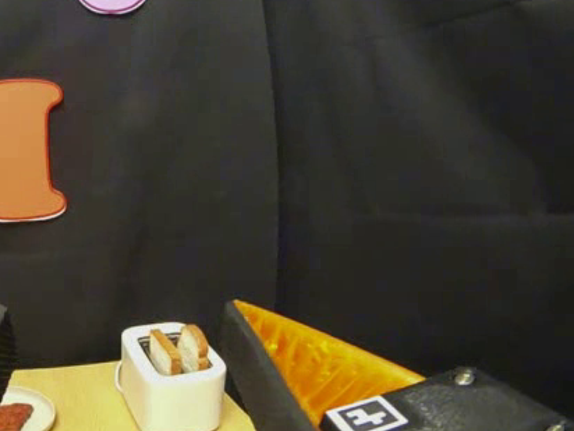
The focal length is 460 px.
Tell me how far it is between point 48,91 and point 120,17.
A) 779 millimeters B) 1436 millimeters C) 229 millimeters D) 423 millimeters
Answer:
C
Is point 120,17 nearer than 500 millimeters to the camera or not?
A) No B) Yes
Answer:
A
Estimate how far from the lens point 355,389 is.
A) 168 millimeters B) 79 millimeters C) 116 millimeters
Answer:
C
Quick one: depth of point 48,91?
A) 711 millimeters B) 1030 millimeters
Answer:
A
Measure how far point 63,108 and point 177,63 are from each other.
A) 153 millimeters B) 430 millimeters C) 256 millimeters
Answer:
C
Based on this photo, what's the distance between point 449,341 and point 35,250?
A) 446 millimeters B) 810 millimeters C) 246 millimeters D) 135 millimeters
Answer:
B
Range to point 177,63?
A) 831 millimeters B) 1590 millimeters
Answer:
A
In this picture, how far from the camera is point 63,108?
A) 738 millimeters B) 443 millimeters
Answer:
A
